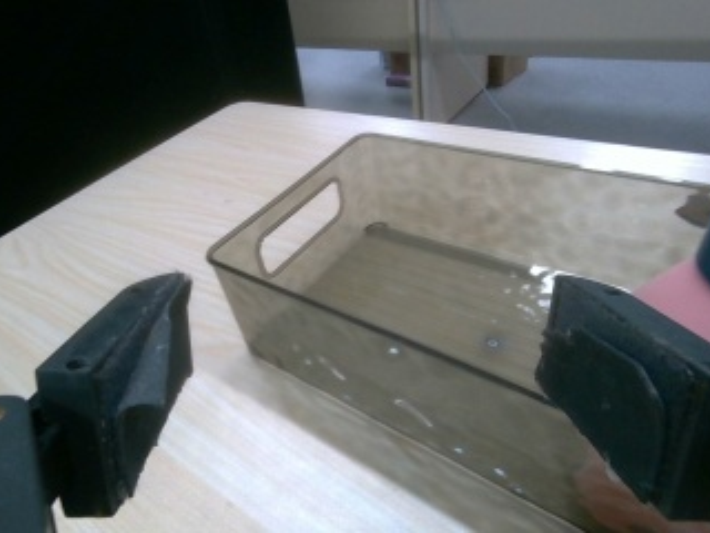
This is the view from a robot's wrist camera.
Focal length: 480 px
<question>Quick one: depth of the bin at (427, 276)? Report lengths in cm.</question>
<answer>32.9 cm</answer>
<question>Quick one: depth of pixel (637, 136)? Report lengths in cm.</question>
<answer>169.7 cm</answer>
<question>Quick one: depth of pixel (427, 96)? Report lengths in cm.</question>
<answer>177.6 cm</answer>
